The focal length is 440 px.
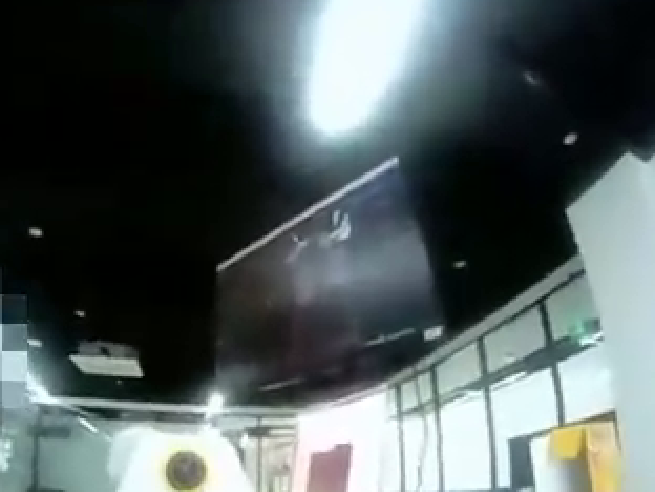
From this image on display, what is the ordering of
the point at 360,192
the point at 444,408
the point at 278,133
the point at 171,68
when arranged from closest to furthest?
the point at 360,192, the point at 171,68, the point at 278,133, the point at 444,408

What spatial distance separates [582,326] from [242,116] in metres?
3.199

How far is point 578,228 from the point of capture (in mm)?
2844

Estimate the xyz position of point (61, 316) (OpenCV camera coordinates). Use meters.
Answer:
(-2.504, 0.624, 3.637)

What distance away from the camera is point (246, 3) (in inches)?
69.92

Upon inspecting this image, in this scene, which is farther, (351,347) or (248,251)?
(248,251)

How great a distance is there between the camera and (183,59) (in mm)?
1962

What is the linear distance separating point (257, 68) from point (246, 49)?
0.124 m

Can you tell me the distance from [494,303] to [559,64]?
8.494 feet

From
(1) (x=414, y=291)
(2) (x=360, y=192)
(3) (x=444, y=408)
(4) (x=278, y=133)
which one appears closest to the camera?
(1) (x=414, y=291)

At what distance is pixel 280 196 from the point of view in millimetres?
2826

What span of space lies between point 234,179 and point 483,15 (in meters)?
1.746

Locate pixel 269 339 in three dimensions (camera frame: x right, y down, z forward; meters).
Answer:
(-0.126, 0.208, 0.965)

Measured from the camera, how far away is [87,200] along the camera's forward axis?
8.495ft

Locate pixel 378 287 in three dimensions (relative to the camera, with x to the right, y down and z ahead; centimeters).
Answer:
(9.3, 7.2, 79.7)

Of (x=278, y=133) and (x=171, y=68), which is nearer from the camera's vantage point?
(x=171, y=68)

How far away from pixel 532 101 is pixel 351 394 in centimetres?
226.1

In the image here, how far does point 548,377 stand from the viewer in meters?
3.655

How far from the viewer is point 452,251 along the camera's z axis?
350.7cm

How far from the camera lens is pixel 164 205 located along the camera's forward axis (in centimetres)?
275.8

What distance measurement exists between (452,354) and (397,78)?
3785 millimetres

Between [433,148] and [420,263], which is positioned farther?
[433,148]

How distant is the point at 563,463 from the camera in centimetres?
41.0
